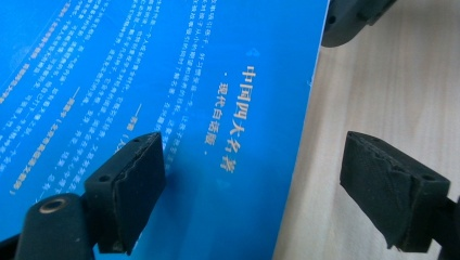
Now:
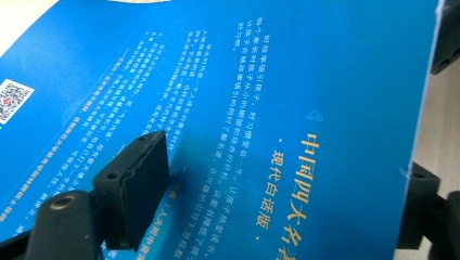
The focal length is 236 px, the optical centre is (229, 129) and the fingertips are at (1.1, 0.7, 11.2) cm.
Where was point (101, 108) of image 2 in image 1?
[51, 54]
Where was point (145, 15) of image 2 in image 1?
out of view
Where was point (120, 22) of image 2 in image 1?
out of view
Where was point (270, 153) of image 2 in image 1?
[217, 85]
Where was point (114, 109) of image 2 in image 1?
[66, 55]
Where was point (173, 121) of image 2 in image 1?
[127, 64]
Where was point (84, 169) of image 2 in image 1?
[40, 111]
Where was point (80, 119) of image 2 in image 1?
[30, 66]
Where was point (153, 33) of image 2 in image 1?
out of view
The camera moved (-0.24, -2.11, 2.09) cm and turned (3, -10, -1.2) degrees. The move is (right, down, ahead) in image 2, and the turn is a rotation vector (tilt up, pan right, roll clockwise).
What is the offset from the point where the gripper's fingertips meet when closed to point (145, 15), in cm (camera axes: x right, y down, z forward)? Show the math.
In image 1: out of view, so can't triangulate
Depth: about 15.3 cm
Right of the camera = (x - centre x) * depth / focal length = (145 - 229) * 15.3 / 236 = -5.4 cm
Down from the camera = (y - centre y) * depth / focal length = (15 - 129) * 15.3 / 236 = -7.4 cm
Offset = (right, down, depth) - fingertips = (-5.4, -7.4, 15.3) - (1.1, 0.7, 11.2) = (-6.5, -8.1, 4.1) cm
Would closing now pinch that exact spot? no
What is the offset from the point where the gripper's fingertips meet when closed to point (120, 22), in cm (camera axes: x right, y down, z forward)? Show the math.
In image 1: out of view, so can't triangulate
Depth: about 15.9 cm
Right of the camera = (x - centre x) * depth / focal length = (120 - 229) * 15.9 / 236 = -7.3 cm
Down from the camera = (y - centre y) * depth / focal length = (22 - 129) * 15.9 / 236 = -7.2 cm
Offset = (right, down, depth) - fingertips = (-7.3, -7.2, 15.9) - (1.1, 0.7, 11.2) = (-8.4, -7.9, 4.7) cm
Would closing now pinch that exact spot? no
